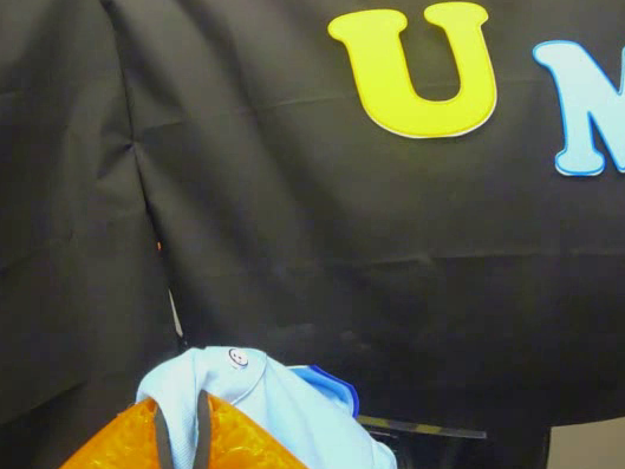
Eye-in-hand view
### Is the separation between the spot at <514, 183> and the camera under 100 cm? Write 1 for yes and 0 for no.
1

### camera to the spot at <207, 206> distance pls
81.9 cm

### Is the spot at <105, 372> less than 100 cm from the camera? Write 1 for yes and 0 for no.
1

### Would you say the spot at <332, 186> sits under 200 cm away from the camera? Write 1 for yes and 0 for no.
1

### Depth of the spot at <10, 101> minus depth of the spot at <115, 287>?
-19.3 cm

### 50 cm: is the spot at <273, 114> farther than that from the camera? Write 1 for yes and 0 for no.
1

